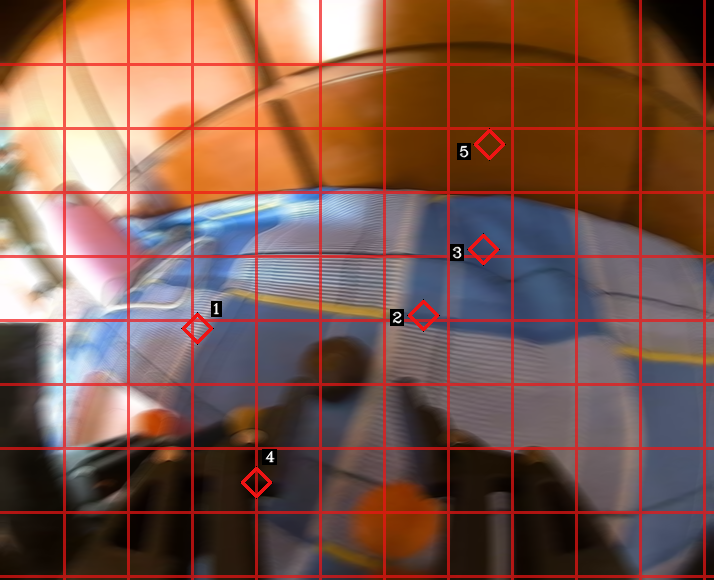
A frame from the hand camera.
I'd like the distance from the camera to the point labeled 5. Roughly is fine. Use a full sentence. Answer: Measured from the camera, the point labeled 5 is 201 millimetres away.
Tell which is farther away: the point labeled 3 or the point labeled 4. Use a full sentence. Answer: Of the point labeled 3 and the point labeled 4, the camera is farther from the point labeled 3.
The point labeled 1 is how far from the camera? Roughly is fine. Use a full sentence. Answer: The camera sees the point labeled 1 at a depth of 239 millimetres.
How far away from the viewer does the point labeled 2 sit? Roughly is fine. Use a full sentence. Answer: In this image, the depth of the point labeled 2 is roughly 183 millimetres.
